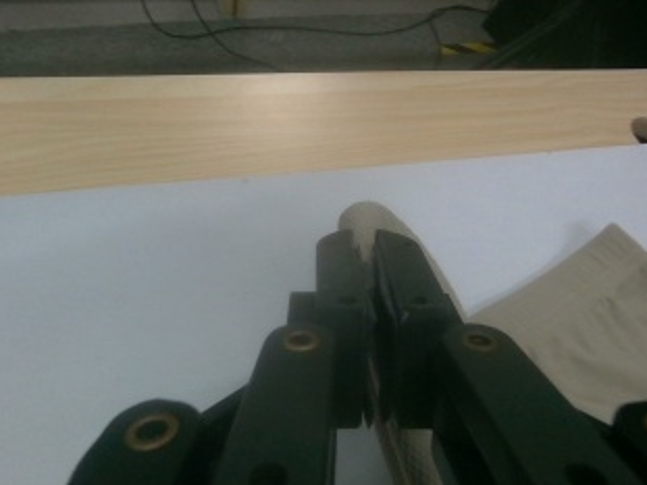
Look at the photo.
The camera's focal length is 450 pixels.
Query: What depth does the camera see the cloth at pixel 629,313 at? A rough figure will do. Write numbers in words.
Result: nine inches
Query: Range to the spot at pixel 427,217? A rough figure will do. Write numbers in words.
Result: ten inches
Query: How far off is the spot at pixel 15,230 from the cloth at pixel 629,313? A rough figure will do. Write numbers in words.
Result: twelve inches
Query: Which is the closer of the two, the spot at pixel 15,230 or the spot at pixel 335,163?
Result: the spot at pixel 15,230
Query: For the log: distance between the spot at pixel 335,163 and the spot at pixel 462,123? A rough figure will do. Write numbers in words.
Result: four inches
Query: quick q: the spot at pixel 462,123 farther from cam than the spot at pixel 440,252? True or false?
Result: true
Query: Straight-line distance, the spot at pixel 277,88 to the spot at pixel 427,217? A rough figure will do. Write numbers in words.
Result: five inches
